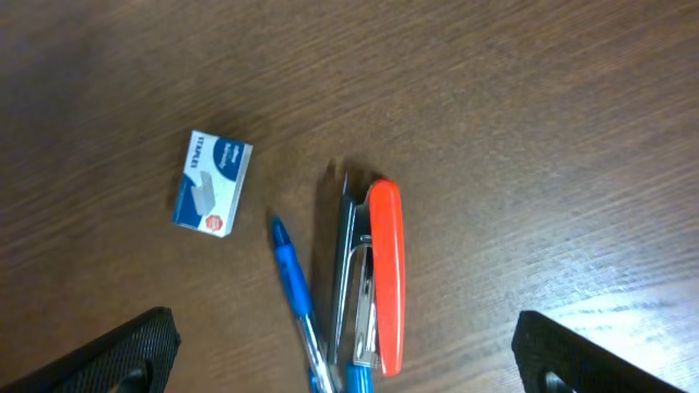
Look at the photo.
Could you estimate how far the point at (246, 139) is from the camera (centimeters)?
20.1cm
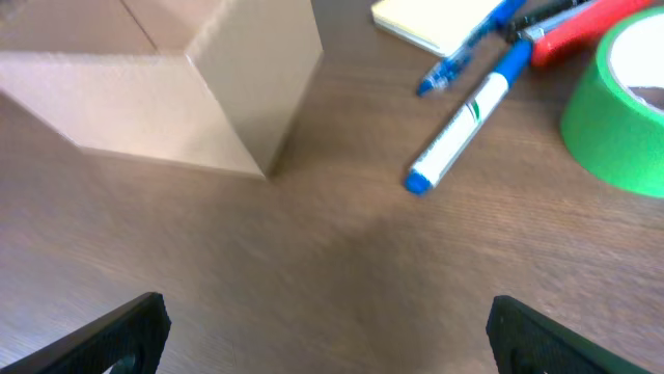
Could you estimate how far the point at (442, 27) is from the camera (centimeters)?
26.2cm
